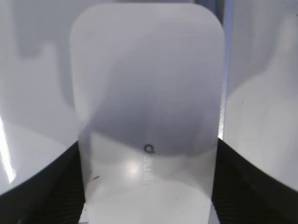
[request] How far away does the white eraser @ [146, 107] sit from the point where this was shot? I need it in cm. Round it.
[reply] 9 cm
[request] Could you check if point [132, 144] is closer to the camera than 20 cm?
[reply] yes
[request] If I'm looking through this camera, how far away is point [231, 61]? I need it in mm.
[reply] 134 mm
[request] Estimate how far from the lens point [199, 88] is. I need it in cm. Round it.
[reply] 9 cm
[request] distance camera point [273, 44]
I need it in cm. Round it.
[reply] 13 cm
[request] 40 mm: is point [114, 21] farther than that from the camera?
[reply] yes
